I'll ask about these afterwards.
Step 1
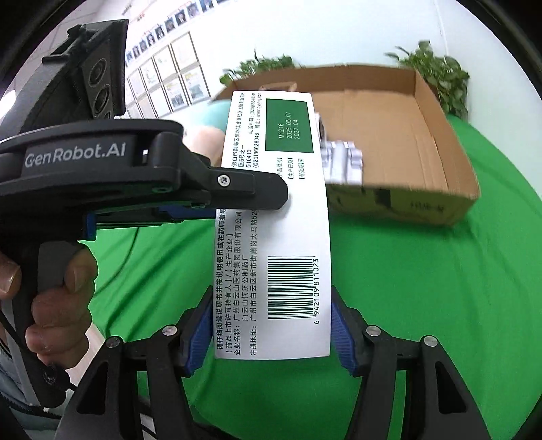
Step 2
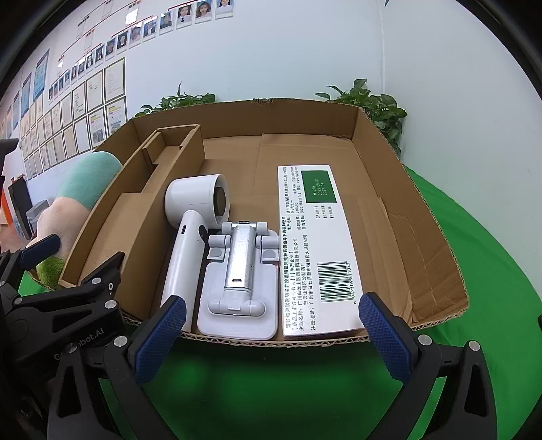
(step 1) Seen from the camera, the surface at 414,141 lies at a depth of 26 cm.
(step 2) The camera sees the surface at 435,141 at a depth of 51 cm.
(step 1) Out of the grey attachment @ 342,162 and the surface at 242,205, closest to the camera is the surface at 242,205.
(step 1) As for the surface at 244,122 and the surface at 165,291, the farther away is the surface at 165,291.
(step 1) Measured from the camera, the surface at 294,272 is 11 cm away.
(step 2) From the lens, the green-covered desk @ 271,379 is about 13 cm away.
